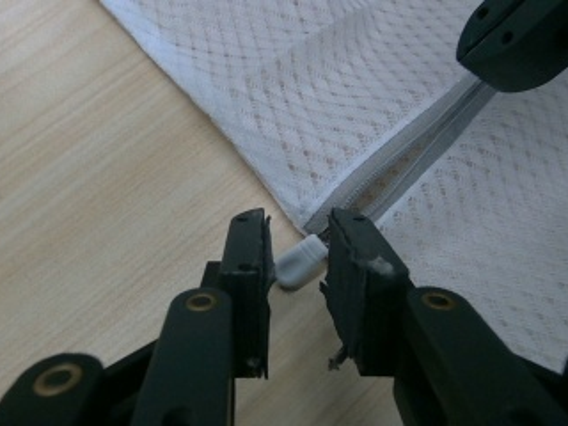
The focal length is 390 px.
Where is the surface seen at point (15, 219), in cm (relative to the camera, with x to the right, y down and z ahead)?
(-9.3, 0.2, 12.8)

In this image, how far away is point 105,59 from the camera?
151 millimetres

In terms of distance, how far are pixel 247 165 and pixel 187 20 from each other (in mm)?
70

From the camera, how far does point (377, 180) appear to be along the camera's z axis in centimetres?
13.6

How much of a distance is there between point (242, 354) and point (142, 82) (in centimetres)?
12.0

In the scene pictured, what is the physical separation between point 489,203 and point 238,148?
8.9 centimetres

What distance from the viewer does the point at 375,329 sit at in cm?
7.0

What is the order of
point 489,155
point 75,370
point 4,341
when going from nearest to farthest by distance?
point 75,370
point 4,341
point 489,155

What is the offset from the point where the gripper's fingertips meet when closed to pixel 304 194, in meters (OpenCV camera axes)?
(0.002, -0.014, 0.018)

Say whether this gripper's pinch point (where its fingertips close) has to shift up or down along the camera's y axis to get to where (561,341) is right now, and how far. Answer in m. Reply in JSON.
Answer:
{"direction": "down", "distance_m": 0.032}

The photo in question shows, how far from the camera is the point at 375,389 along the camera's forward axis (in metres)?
0.12

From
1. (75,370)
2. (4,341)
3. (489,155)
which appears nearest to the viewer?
(75,370)

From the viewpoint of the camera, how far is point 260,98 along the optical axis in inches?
5.35

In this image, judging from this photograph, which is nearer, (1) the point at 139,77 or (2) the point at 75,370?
(2) the point at 75,370

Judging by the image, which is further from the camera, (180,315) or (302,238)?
(302,238)

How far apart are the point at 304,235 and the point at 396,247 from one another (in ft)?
0.10

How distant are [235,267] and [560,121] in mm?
143

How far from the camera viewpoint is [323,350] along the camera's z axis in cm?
11.8

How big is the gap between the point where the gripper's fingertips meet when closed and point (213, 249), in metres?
0.03

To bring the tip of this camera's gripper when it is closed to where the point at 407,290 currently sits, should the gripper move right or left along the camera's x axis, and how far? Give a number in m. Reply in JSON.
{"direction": "right", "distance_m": 0.017}

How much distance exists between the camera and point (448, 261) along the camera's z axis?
0.421 feet

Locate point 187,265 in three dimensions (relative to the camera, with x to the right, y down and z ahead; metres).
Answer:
(-0.032, 0.017, 0.125)

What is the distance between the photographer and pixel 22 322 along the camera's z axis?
0.12 m

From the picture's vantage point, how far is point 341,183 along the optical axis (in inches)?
5.21

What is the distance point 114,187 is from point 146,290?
0.04 metres

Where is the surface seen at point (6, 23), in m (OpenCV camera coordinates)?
(-0.116, -0.079, 0.155)
